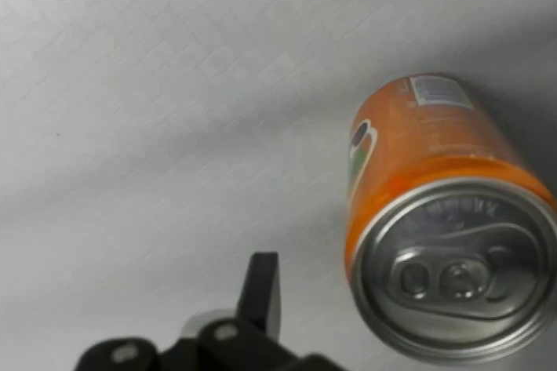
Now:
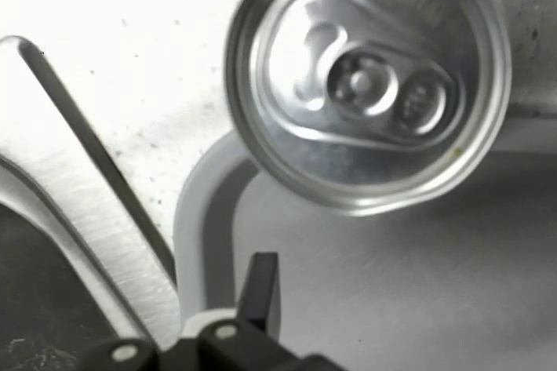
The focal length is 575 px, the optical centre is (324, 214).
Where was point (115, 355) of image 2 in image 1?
on the gripper
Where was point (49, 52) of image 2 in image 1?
out of view
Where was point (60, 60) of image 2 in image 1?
out of view
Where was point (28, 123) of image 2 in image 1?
out of view
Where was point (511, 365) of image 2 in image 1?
[233, 154]
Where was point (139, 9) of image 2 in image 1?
out of view
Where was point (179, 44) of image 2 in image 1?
out of view
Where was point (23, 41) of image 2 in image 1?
out of view
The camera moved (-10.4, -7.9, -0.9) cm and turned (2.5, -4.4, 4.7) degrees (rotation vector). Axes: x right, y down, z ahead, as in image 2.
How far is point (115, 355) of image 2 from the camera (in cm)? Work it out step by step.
In image 1: it moves with the camera, so can't triangulate
Depth by eye ≈ 10.6 cm
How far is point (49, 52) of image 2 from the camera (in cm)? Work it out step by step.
In image 1: out of view, so can't triangulate
Depth by eye ≈ 21.9 cm
